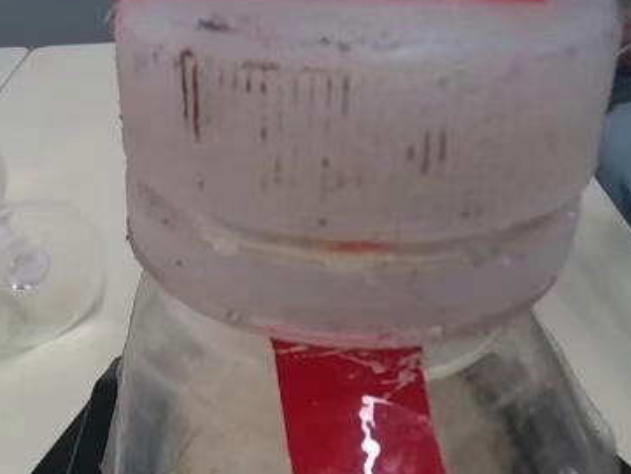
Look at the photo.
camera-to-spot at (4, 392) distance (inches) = 11
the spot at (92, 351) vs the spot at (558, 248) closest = spot at (558, 248)
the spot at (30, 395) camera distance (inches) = 11
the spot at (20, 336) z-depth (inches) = 12
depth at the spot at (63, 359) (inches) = 11
